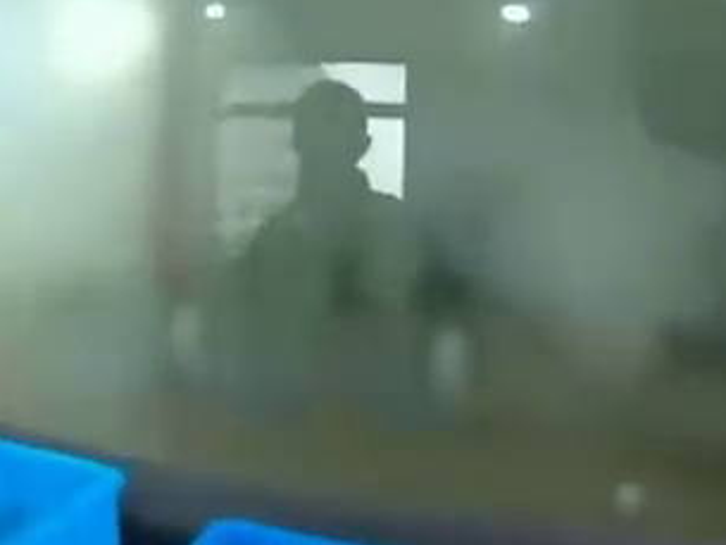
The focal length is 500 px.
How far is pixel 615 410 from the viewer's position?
1.091 feet

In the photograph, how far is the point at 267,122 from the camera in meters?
0.36

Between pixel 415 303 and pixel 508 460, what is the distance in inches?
5.29

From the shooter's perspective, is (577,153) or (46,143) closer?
(577,153)

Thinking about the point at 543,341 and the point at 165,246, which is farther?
the point at 165,246

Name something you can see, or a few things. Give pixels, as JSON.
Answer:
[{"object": "frosted glass wall", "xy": [417, 227]}]

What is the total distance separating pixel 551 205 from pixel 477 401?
0.485ft

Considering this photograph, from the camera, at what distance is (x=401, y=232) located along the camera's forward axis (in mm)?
352

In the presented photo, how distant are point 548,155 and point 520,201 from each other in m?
0.04

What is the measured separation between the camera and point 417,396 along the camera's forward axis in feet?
1.16

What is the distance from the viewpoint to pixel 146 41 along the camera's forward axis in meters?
0.37

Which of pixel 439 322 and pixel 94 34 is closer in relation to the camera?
pixel 439 322

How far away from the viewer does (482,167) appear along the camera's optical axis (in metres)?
0.34

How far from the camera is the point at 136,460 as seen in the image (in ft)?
1.17

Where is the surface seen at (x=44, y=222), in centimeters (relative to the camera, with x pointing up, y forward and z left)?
(6.1, 39.3, 28.0)

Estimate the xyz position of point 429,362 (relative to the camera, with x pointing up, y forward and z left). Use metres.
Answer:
(-0.062, 0.353, -0.048)

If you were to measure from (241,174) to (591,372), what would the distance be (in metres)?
0.29

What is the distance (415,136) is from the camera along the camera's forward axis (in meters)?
0.35
